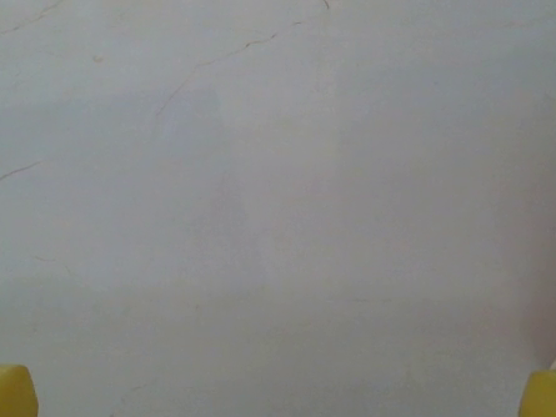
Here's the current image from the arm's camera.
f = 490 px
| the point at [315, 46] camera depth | 11.9 inches |
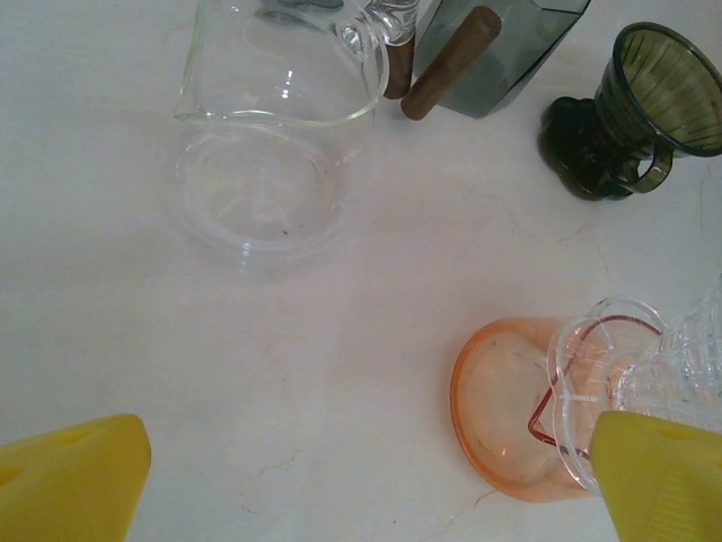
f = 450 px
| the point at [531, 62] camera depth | 11.4 inches |
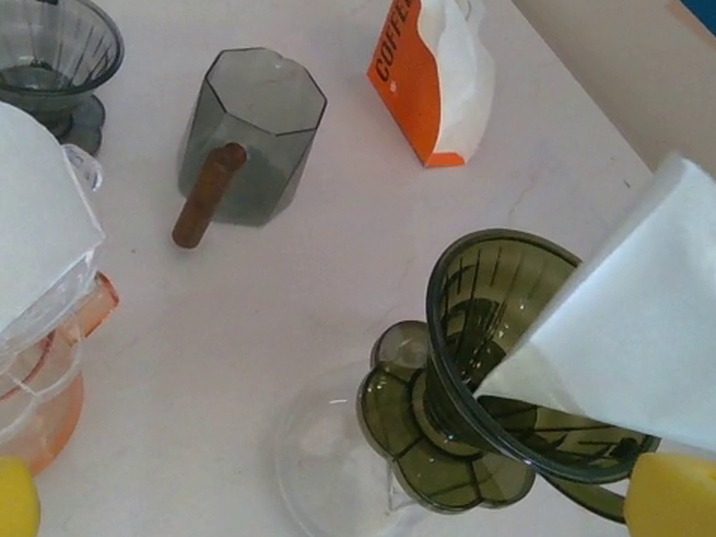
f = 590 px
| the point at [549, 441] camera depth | 10.0 inches |
